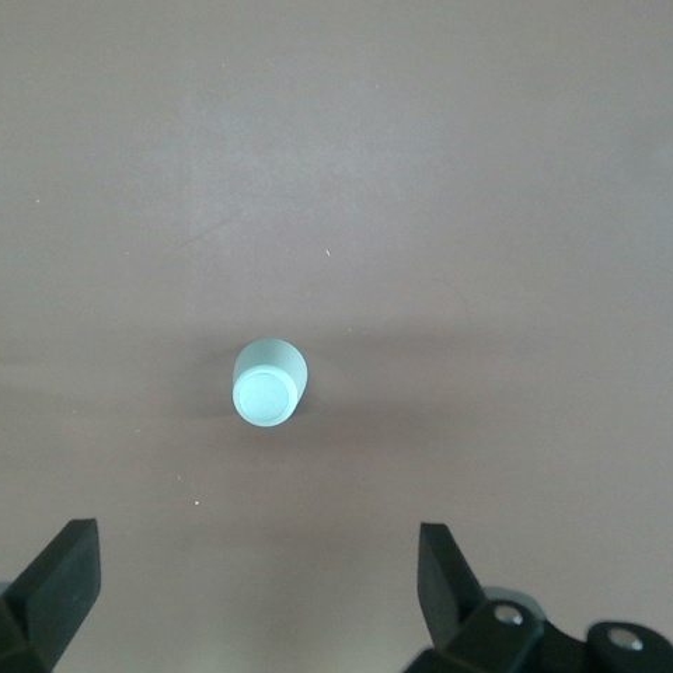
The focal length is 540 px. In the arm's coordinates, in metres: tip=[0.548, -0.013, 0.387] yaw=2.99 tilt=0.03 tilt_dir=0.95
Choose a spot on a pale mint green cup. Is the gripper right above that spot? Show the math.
Pale mint green cup: pixel (268, 383)
Spot straight below the gripper: (292, 341)
Error right in the picture ≈ -0.019 m
Error up in the picture ≈ -0.022 m
Picture right, in the arm's axes = (cos(yaw), sin(yaw)) = (cos(2.99), sin(2.99)) = (-0.989, 0.151)
Picture up, in the arm's axes = (-sin(yaw), cos(yaw)) = (-0.151, -0.989)
Move = error right · picture right + error up · picture up = -0.019 · (-0.989, 0.151) + (-0.022) · (-0.151, -0.989) = (0.022, 0.019) m
Goal = tip + move = (0.548, -0.013) + (0.022, 0.019) = (0.570, 0.006) m
Length of the move = √(0.022² + 0.019²) = 0.029 m
Lined up (within 0.02 m)? 0.029 ≥ 0.02, so no
